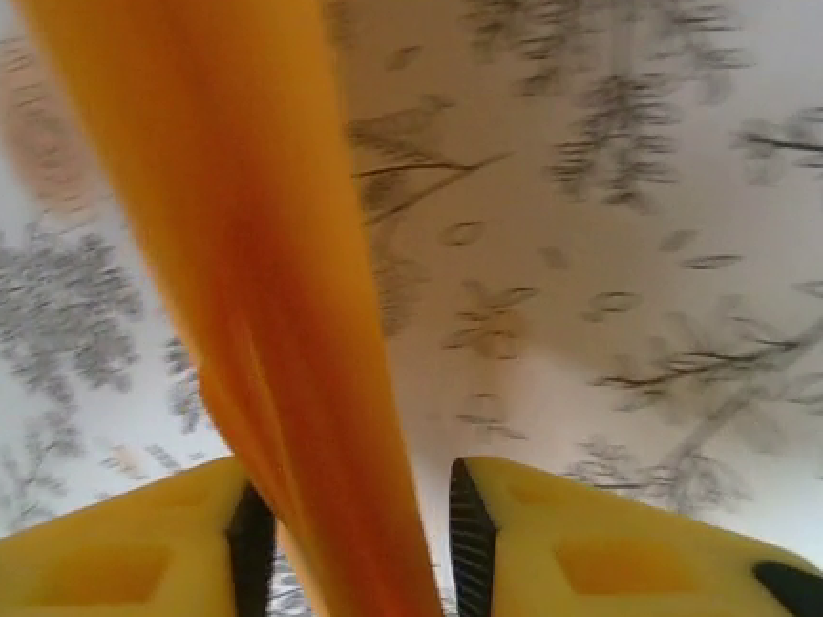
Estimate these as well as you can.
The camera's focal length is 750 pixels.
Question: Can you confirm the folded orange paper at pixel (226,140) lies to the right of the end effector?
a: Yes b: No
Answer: b: No

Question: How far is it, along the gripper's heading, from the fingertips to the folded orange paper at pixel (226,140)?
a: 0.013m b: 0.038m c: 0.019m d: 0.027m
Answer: b: 0.038m

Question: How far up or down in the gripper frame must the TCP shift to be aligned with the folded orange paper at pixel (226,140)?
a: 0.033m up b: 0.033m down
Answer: a: 0.033m up

